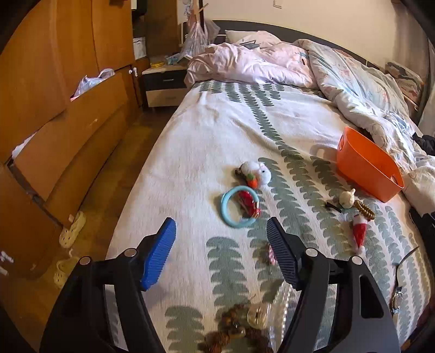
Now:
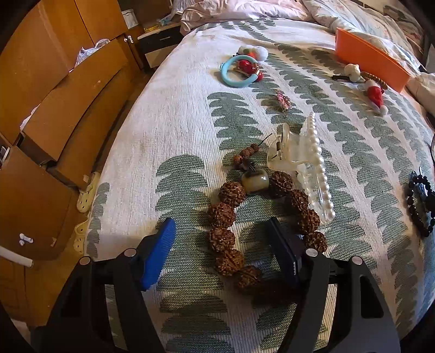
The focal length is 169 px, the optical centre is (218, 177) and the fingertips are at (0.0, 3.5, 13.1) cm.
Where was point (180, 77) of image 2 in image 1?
[180, 194]
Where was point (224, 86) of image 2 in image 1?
[222, 225]
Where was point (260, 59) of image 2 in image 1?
[261, 184]
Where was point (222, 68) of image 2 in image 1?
[223, 200]
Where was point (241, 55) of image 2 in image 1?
[244, 186]
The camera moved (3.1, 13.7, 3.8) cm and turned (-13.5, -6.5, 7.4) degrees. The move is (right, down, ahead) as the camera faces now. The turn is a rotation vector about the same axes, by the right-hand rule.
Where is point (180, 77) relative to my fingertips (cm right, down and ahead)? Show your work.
Match in image 1: (180, 194)
Lens distortion: too large to triangulate
Depth by eye ≈ 24.3 cm
Right of the camera ≈ -6.4 cm
Down from the camera ≈ -16.7 cm
Offset = (right, down, depth) - fingertips = (-6.4, -16.7, 24.3) - (0.0, 3.5, 13.1) = (-6.4, -20.2, 11.2) cm
Would closing now pinch that exact spot? no
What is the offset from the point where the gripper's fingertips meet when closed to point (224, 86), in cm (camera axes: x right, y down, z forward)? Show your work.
Match in image 1: (222, 225)
Lens distortion: too large to triangulate
Depth by eye ≈ 21.1 cm
Right of the camera ≈ 0.8 cm
Down from the camera ≈ -12.6 cm
Offset = (right, down, depth) - fingertips = (0.8, -12.6, 21.1) - (0.0, 3.5, 13.1) = (0.8, -16.1, 8.0) cm
Would closing now pinch that exact spot? no
